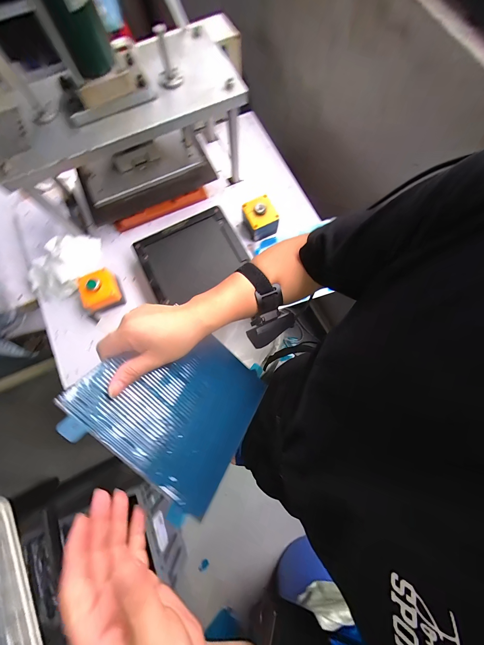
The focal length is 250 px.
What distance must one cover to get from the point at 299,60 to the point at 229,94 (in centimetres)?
39.9

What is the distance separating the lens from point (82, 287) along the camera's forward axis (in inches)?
22.62

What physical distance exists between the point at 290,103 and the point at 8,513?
1410mm

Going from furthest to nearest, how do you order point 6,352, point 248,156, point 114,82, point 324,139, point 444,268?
1. point 324,139
2. point 6,352
3. point 248,156
4. point 114,82
5. point 444,268

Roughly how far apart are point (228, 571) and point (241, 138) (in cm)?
159.7

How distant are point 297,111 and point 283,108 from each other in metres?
0.07

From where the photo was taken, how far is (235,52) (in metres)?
0.66

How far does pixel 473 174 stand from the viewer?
17.2 centimetres

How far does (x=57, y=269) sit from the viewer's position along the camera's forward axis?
0.59m

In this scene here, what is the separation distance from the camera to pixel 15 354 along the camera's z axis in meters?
0.93

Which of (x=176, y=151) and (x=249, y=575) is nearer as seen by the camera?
(x=176, y=151)

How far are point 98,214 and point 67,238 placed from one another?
10.3 centimetres

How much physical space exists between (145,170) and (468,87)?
2.263ft

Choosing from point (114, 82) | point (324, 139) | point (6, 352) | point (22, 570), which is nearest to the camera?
point (114, 82)

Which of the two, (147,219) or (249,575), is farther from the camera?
(249,575)

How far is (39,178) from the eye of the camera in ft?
1.55

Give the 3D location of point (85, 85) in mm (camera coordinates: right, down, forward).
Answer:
(-267, -405, 435)

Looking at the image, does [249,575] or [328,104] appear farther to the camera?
[249,575]

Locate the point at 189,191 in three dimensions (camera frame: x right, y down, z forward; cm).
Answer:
(-13.4, -33.6, 65.3)

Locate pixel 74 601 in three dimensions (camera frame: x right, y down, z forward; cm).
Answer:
(-11.9, 19.8, 18.0)

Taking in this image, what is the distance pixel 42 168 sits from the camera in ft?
1.52

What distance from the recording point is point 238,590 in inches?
40.21

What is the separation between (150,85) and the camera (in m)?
0.49
